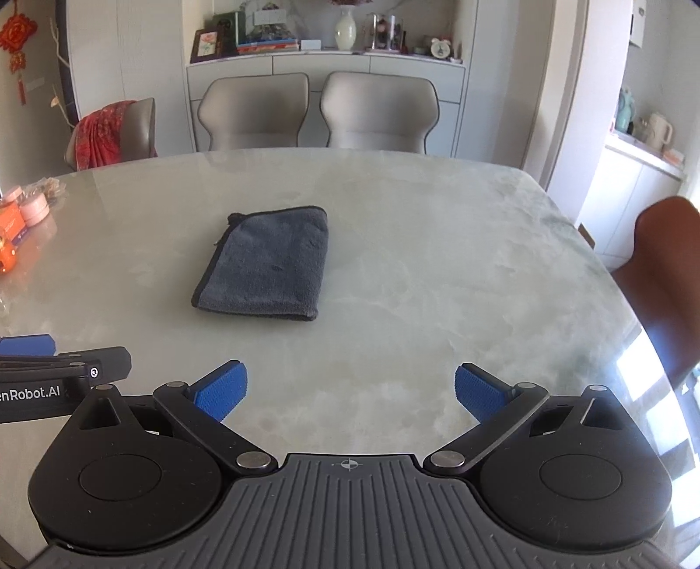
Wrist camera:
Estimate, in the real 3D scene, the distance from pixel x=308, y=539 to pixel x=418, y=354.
32.4 centimetres
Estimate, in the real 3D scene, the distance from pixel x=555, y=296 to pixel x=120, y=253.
69.9 centimetres
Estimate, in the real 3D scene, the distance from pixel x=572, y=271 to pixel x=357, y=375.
42.3 centimetres
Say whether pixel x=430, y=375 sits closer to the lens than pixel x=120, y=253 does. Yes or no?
yes
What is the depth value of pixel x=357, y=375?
32.9 centimetres
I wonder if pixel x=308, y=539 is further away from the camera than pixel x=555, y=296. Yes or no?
no
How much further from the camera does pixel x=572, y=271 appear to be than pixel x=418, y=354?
12.5 centimetres
